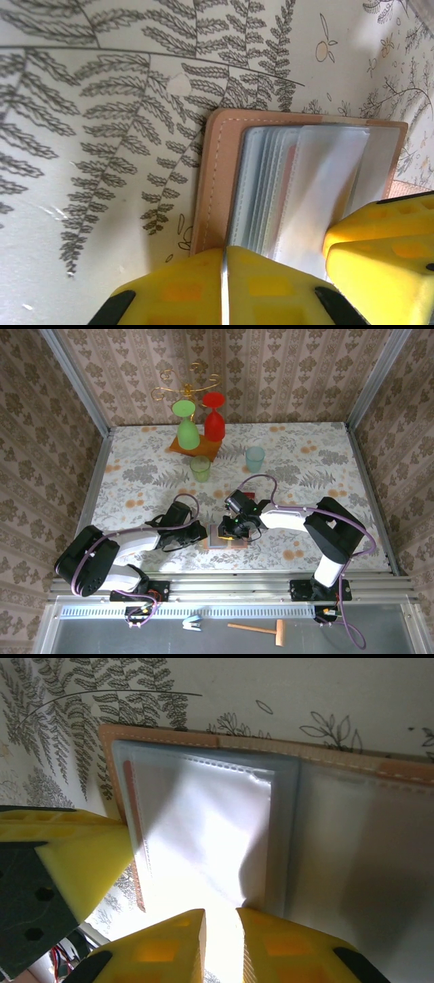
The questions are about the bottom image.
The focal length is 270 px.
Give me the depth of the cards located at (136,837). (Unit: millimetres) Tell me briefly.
Looking through the camera, the cards located at (136,837) is about 120 millimetres away.
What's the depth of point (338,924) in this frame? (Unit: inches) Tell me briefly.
The estimated depth of point (338,924) from the camera is 3.3 inches.
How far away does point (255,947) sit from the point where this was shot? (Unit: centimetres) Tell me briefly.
Point (255,947) is at a depth of 6.4 centimetres.
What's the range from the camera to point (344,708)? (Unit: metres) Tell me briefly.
The range from the camera to point (344,708) is 0.061 metres.
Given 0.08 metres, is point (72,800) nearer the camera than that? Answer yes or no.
no
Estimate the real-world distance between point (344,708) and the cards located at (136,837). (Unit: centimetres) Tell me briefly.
Going straight from point (344,708) to the cards located at (136,837) covers 9.5 centimetres.
